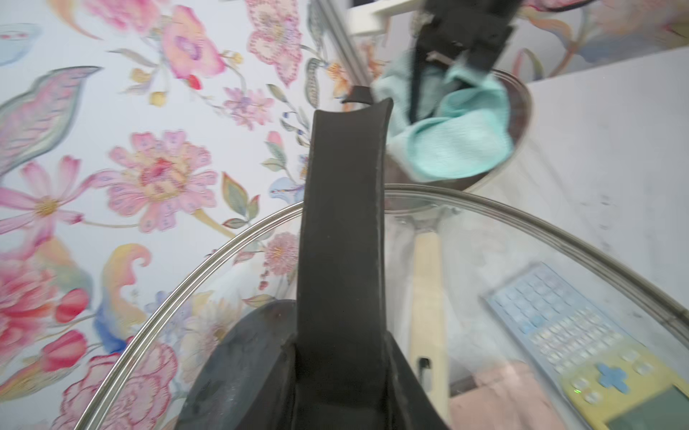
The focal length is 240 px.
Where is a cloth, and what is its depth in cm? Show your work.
Position in the image: (453, 145)
Opposite edges: (432, 67), (461, 177)
Apparent size = sqrt((461 - 432)^2 + (177 - 67)^2) = 114 px
True size ≈ 9.1 cm
Distance = focal length * true size / apparent size = 240 * 9.1 / 114 = 19.2 cm
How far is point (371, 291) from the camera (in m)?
0.075
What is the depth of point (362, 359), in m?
0.072
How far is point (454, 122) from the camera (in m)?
0.203
